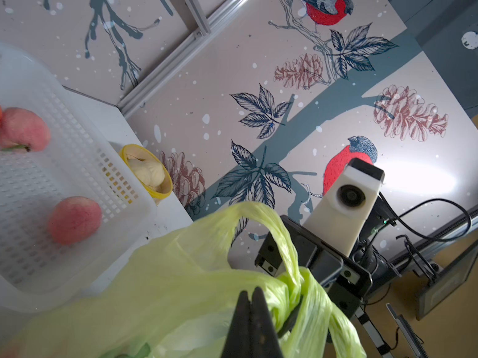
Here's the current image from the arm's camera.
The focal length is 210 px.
Q1. Measured horizontally, which side edge of the photo is a shorter distance from the reddish peach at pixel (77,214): left or right?
A1. left

Q2. If this photo were flipped vertically, which side would the reddish peach be on, left or right?
A2. left

Q3. If you were aiming the camera, would you swing it left or right to put the white basket at pixel (15,271) dead centre?
A3. left

